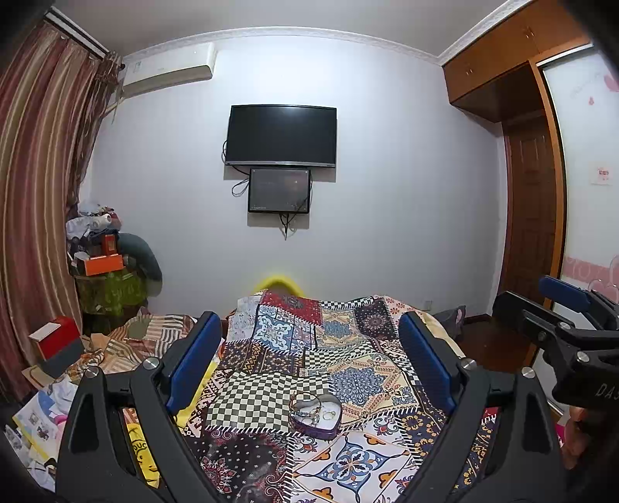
Of the surface at [441, 266] and the surface at [235, 400], the shallower in depth is the surface at [235, 400].
The surface at [211, 224] lies at a distance from the surface at [441, 266] of about 1.79 metres.
The range from the camera to the surface at [213, 237] is 1.54 metres.
